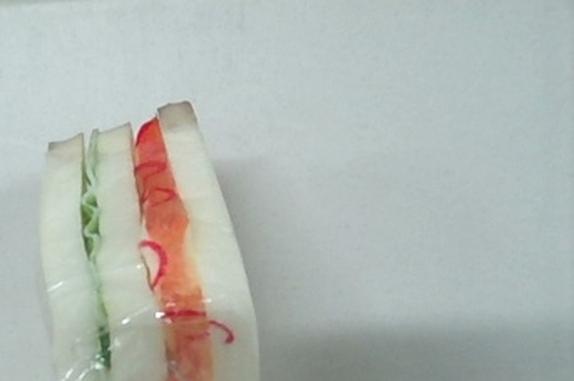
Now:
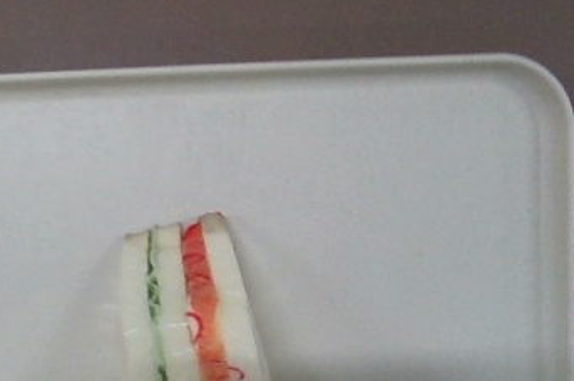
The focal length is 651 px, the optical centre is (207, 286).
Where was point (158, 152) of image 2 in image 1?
[144, 62]
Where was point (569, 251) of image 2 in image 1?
out of view
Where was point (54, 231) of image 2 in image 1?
[29, 156]
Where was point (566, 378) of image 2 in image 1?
out of view
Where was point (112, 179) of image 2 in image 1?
[93, 94]
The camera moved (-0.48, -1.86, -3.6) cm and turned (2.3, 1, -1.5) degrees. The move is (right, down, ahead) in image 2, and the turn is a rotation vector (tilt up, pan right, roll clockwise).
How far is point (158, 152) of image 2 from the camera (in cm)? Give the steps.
In image 1: (144, 62)
Lens distortion: small
Without the rotation = (144, 62) rotated by (-2.3, -1, 1.5) degrees = (139, 89)
Shift in y = 89 - 152 = -63 px
Pixels from centre = 89 - 286 = -197 px
Depth = (focal length · move down - pixels from centre · move ahead) / shift = (651 · (-1.86) - (-197) · (-3.6)) / (-63) = (-1210.86 - 709.2) / (-63) = -1920.06 / (-63) = 30.5 cm
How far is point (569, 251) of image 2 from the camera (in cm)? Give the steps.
In image 1: out of view, so can't triangulate
Depth ≈ 29.6 cm
